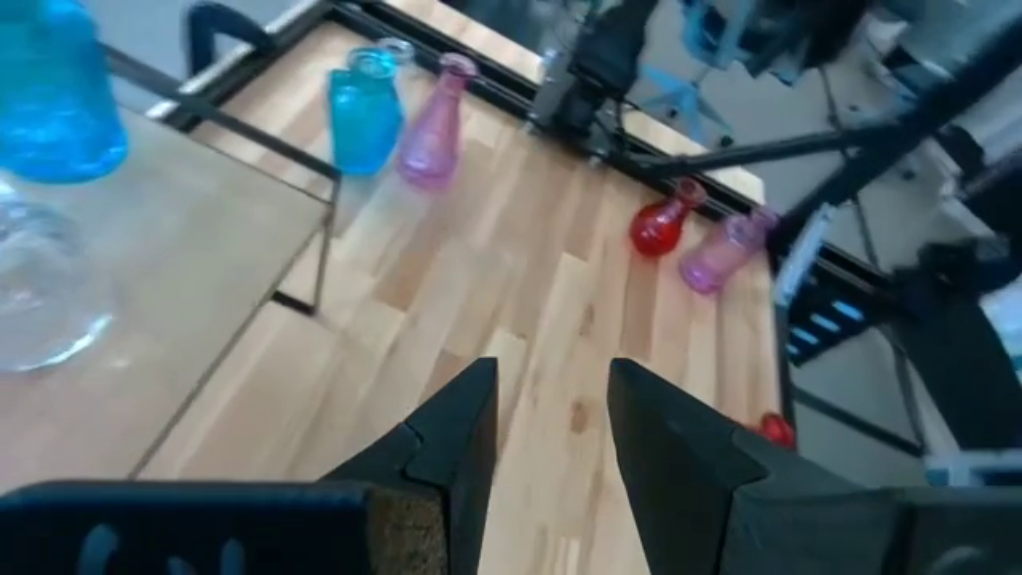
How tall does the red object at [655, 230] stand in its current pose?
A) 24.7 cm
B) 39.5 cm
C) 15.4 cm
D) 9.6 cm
D
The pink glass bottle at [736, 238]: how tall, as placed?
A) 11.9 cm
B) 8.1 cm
A
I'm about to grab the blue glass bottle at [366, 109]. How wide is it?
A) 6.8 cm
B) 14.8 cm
A
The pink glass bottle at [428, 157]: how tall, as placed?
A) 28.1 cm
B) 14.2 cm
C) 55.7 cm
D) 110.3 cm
B
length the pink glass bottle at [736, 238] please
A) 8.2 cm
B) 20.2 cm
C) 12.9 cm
C
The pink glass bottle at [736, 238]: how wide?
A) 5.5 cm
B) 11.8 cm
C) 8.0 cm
A
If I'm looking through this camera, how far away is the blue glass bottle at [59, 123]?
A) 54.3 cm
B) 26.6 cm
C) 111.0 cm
B
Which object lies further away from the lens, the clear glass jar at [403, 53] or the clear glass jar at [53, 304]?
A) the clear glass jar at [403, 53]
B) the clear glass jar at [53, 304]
A
